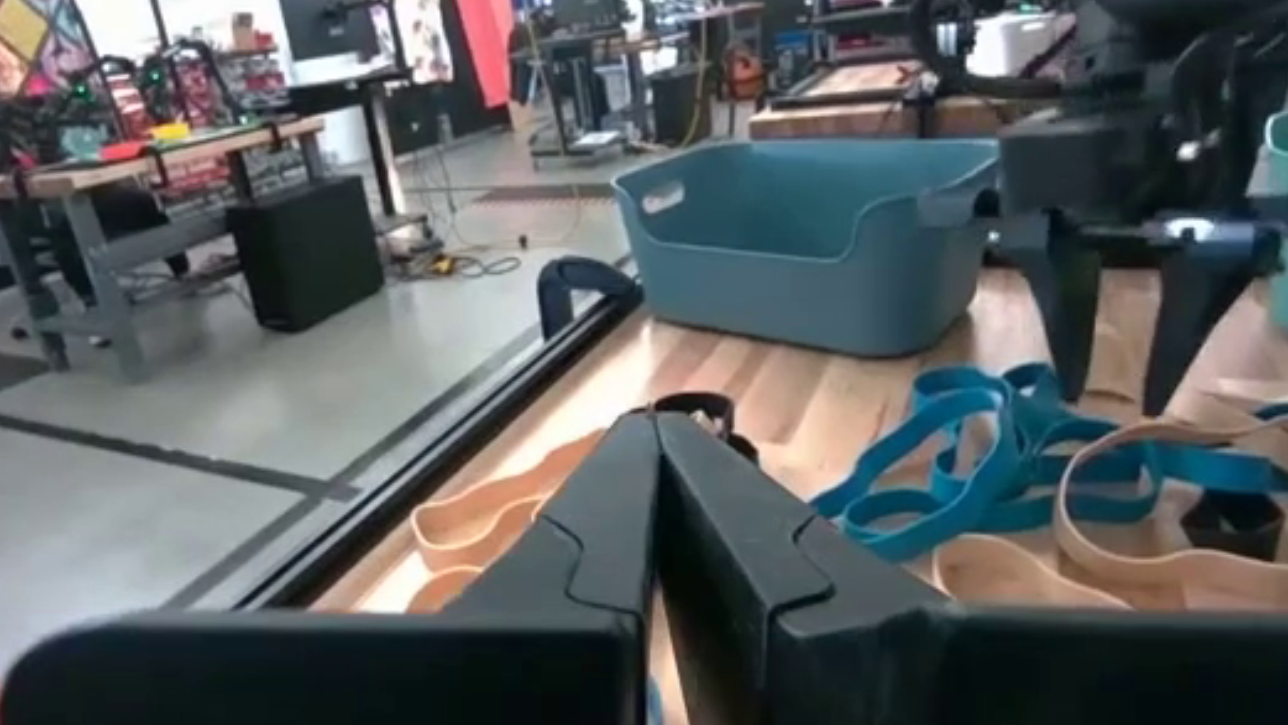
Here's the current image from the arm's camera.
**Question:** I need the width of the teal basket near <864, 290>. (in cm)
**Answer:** approx. 25.4 centimeters

